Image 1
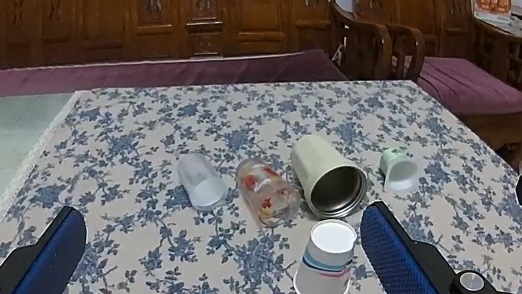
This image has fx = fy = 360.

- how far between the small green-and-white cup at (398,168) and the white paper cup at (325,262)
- 269 mm.
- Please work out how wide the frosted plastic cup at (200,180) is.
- 56 mm.
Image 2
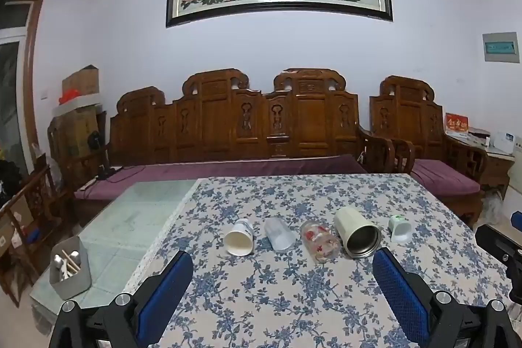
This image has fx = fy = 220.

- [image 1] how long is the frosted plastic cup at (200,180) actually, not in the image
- 94 mm.
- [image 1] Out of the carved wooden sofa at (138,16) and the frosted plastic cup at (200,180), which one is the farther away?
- The carved wooden sofa.
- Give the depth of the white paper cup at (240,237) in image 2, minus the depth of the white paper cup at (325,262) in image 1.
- 172 mm.
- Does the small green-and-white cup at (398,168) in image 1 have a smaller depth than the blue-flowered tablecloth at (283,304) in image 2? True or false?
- False.
